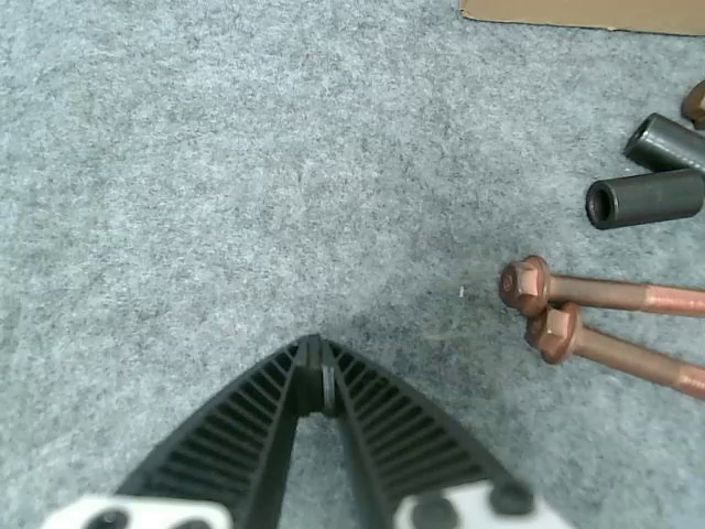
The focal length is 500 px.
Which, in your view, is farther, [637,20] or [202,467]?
[637,20]

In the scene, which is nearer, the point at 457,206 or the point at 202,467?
the point at 202,467

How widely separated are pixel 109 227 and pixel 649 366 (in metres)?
0.18

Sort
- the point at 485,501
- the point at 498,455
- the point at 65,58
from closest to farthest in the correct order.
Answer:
the point at 485,501 → the point at 498,455 → the point at 65,58

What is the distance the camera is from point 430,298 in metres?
0.17

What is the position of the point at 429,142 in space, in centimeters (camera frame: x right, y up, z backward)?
(3.0, 4.8, -19.3)

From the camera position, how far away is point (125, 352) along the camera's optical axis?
15.9 cm

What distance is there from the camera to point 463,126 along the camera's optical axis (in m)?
0.20

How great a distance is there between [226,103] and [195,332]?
0.300 feet

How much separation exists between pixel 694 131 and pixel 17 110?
25.4 centimetres

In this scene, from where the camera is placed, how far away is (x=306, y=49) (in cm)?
20.7

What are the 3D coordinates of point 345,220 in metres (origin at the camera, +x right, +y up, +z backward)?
(-0.002, 0.016, -0.179)

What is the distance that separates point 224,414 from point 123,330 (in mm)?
77

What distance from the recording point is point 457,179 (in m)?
0.19

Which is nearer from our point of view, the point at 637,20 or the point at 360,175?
the point at 360,175

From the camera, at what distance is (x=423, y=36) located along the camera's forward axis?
21.4 centimetres

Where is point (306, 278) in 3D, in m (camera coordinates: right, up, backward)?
(-0.015, -0.004, -0.171)

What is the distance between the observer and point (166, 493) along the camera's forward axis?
79 millimetres

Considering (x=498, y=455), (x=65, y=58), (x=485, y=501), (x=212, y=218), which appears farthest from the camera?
(x=65, y=58)

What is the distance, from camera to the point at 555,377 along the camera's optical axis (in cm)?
16.3

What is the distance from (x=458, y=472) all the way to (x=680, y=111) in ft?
0.65

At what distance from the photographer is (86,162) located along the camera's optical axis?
18.2 cm

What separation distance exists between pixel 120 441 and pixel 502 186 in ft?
0.51
